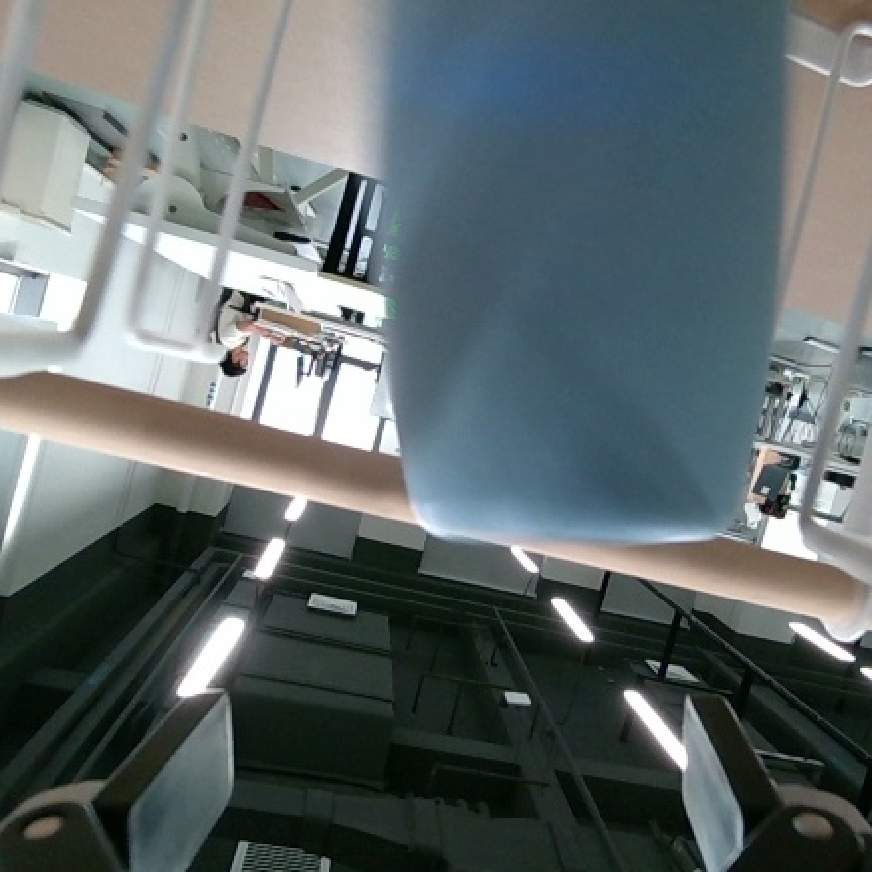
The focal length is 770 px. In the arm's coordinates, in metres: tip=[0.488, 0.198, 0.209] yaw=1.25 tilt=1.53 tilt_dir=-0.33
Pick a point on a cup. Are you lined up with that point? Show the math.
Cup: pixel (585, 268)
Where the gripper would land, going straight down: above the image
Error right in the image: about -0.001 m
Error up in the image: about 0.053 m (measured parallel to the ground, though from here the point appears below the landing spot)
Image right, in the arm's axes = (cos(yaw), sin(yaw)) = (cos(1.25), sin(1.25)) = (0.315, 0.949)
Image up, in the arm's axes = (-sin(yaw), cos(yaw)) = (-0.949, 0.315)
Move = error right * image right + error up * image up = -0.001 * (0.315, 0.949) + 0.053 * (-0.949, 0.315) = (-0.051, 0.016) m
New position = tip + move = (0.488, 0.198) + (-0.051, 0.016) = (0.437, 0.214) m
Distance to move = sqrt((-0.051)^2 + 0.016^2) = 0.053 m
Lined up (within 0.02 m)? 0.053 >= 0.02, so no
